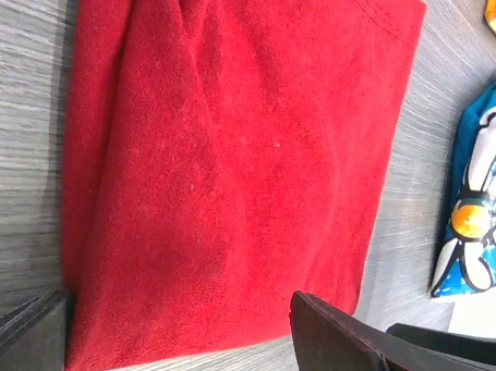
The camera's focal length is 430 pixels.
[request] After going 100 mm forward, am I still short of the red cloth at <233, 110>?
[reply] No.
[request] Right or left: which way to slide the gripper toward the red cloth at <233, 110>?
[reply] Confirmed: right.
